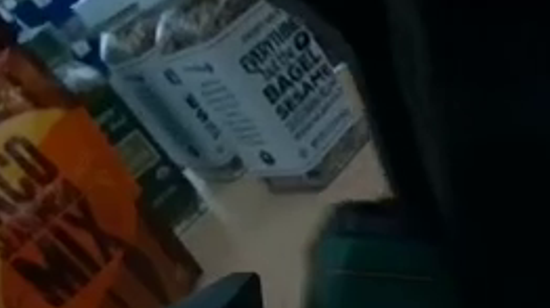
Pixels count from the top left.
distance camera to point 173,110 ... 35 centimetres
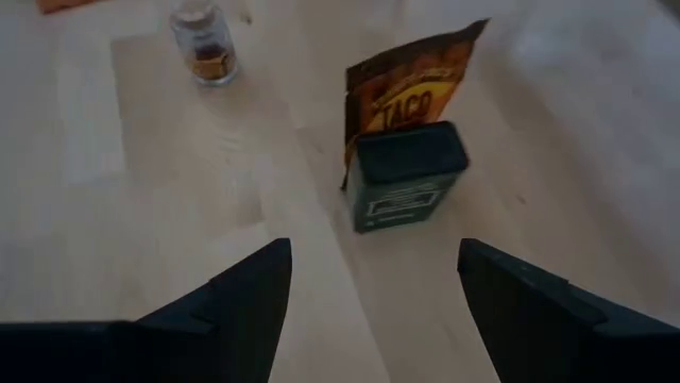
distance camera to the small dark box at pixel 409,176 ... 18 centimetres
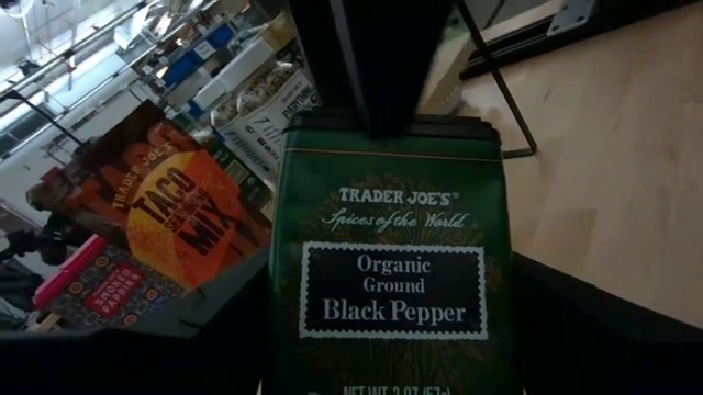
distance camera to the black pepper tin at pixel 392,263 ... 8 centimetres
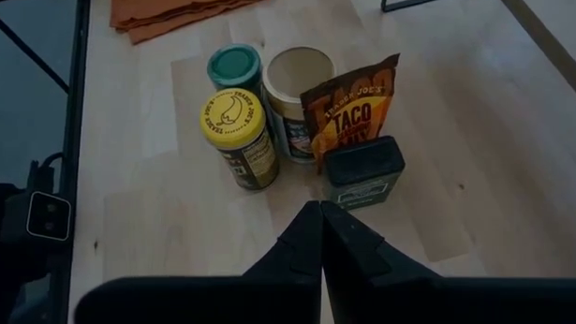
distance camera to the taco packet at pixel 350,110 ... 24 centimetres
